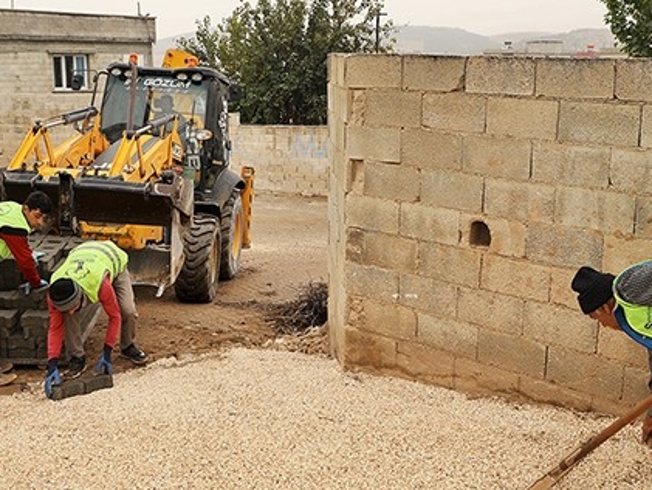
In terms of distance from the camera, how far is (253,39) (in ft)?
74.6

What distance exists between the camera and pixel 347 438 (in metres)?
5.02

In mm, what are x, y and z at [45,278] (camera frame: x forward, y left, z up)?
(7339, 2352, -279)

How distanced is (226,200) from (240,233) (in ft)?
3.47

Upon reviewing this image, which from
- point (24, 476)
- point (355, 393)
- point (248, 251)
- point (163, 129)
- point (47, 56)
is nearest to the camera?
point (24, 476)

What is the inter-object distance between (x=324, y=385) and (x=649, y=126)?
265 centimetres

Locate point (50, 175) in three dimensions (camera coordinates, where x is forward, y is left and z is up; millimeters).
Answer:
(8288, 2610, 653)

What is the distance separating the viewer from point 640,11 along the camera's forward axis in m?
14.4

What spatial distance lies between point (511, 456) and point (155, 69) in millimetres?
7427

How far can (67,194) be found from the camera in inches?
314

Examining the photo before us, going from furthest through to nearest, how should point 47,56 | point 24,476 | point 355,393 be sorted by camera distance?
1. point 47,56
2. point 355,393
3. point 24,476

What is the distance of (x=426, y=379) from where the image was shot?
598 cm

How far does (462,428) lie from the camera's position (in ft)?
16.8

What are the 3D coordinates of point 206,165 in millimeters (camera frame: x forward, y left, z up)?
(10549, 1432, 957)

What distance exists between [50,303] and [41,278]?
905 millimetres

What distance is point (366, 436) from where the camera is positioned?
16.5 feet

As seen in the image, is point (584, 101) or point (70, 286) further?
point (70, 286)

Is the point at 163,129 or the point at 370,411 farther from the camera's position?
the point at 163,129

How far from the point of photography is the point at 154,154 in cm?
893

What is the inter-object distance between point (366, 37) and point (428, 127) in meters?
17.6

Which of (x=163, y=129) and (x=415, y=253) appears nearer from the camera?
(x=415, y=253)

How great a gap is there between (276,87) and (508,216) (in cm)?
1756

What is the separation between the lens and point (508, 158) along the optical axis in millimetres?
5331
